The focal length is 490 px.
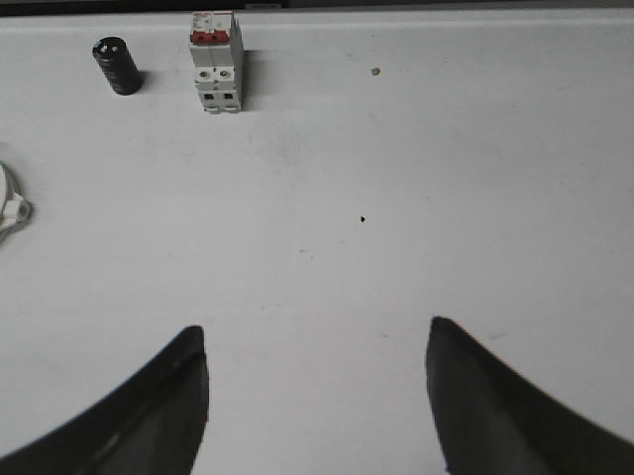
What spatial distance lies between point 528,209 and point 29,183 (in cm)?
42.7

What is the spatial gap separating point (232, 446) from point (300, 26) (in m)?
0.40

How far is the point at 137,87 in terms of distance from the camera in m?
0.47

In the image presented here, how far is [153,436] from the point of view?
0.259 feet

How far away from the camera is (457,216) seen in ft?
1.33

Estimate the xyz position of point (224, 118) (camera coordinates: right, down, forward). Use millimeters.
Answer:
(-84, -101, 457)

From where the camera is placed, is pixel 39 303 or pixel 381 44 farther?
pixel 381 44

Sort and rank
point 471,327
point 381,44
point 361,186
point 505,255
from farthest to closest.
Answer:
point 381,44 > point 361,186 > point 505,255 > point 471,327

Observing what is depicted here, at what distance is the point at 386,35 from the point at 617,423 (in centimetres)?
39.2

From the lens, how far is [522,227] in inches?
15.77

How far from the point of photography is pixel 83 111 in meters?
0.46

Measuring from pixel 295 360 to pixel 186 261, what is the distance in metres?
0.12

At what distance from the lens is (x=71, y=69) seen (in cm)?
48.6

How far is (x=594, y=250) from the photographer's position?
390 mm

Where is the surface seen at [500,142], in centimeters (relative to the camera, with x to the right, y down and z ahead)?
(16.8, -7.4, 44.0)

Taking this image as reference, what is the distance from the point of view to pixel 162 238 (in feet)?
1.32

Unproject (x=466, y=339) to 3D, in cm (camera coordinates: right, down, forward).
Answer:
(3.1, 2.3, 10.0)

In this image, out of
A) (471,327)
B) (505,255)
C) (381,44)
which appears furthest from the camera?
(381,44)

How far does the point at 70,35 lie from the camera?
0.51 meters

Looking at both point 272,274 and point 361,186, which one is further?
point 361,186

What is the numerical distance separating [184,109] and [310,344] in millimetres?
253

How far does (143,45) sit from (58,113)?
0.358ft

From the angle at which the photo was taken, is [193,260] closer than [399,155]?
Yes
